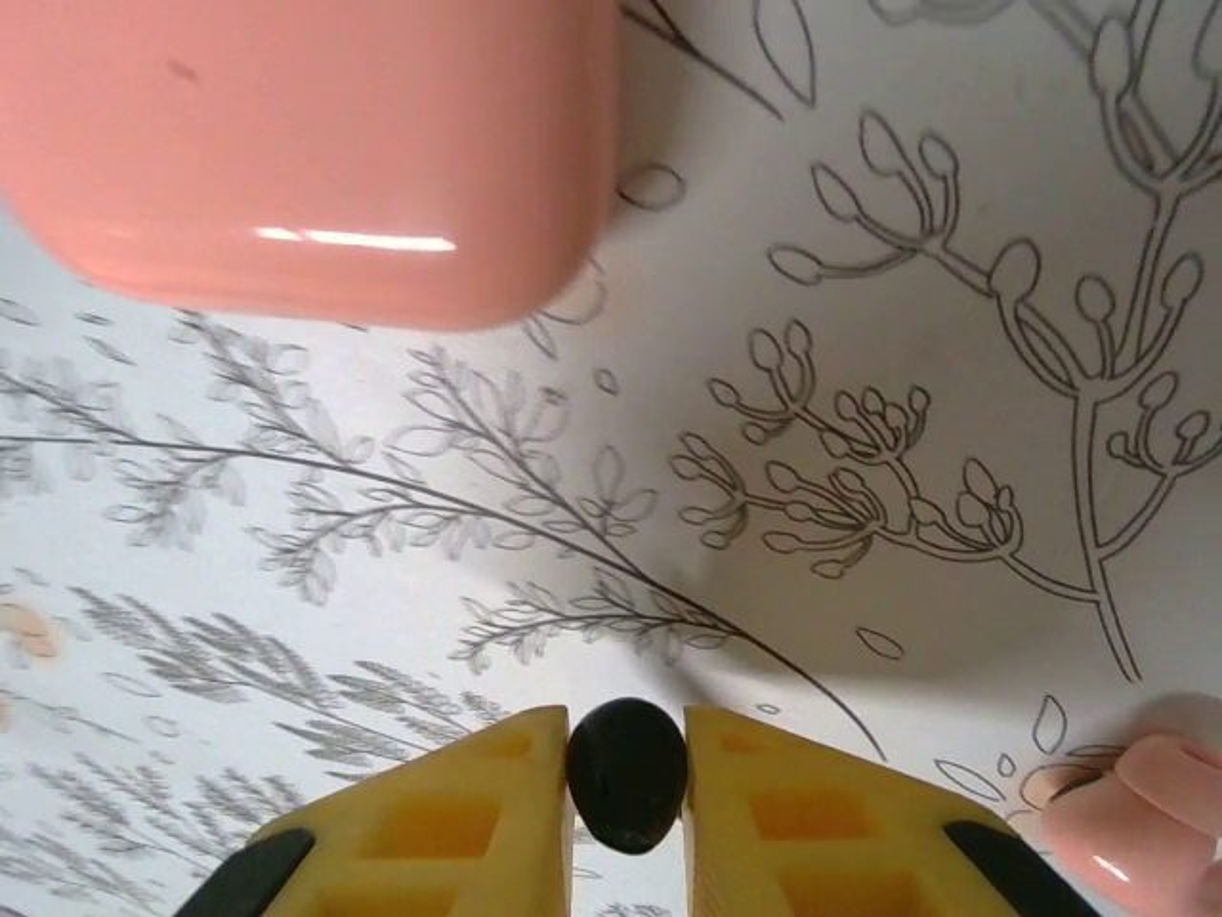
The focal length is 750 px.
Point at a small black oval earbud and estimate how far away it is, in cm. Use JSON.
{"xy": [627, 774], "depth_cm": 8.4}
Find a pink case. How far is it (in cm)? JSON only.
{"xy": [306, 134], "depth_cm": 5.6}
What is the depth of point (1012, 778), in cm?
10.0
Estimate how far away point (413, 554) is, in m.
0.105
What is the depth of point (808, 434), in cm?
8.1
